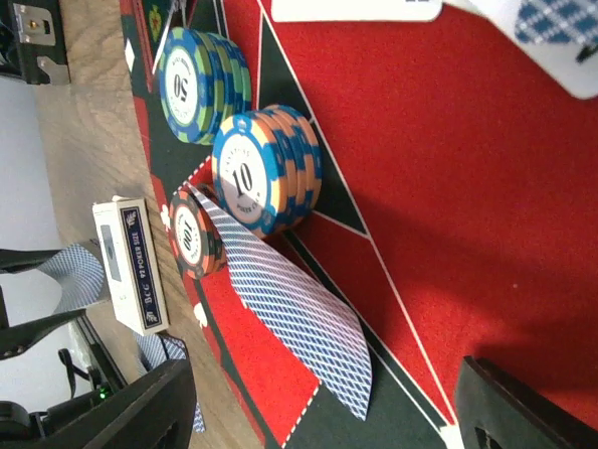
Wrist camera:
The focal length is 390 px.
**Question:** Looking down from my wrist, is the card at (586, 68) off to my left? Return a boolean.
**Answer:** False

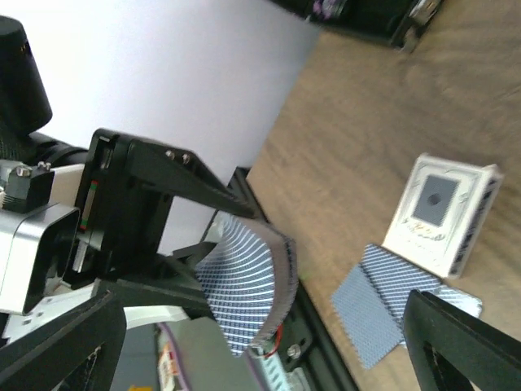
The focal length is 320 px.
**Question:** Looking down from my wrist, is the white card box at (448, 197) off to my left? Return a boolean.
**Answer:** False

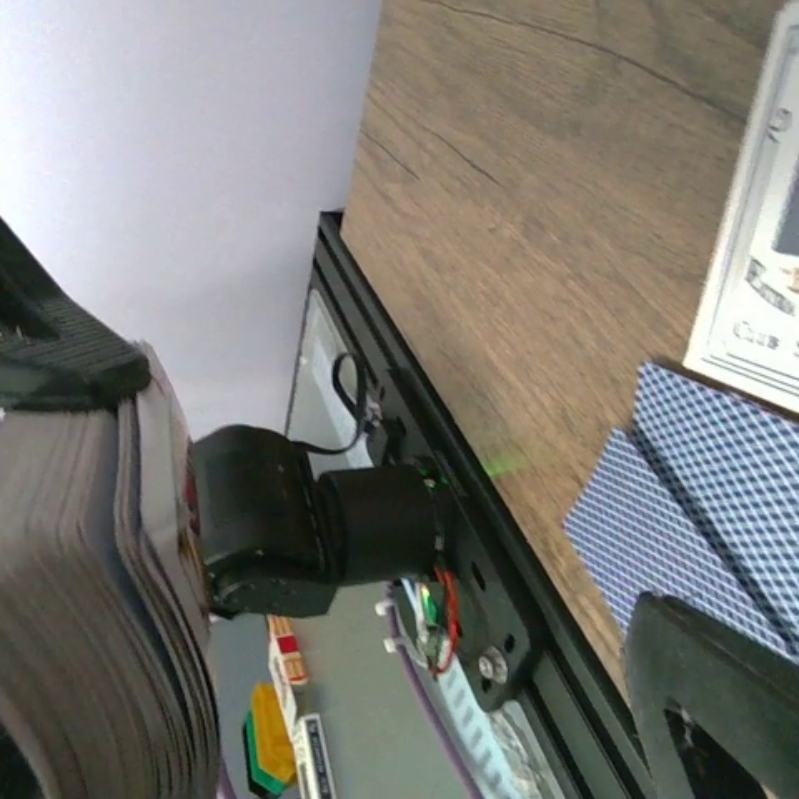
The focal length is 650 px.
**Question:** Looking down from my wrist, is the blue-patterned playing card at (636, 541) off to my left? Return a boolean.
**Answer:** False

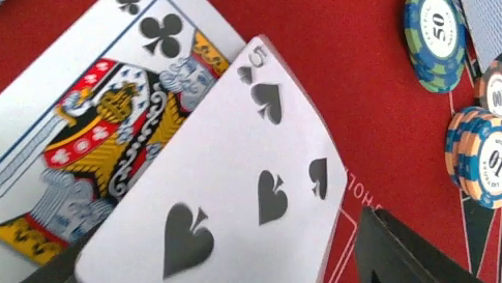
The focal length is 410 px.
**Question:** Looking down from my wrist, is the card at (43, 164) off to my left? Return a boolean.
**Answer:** True

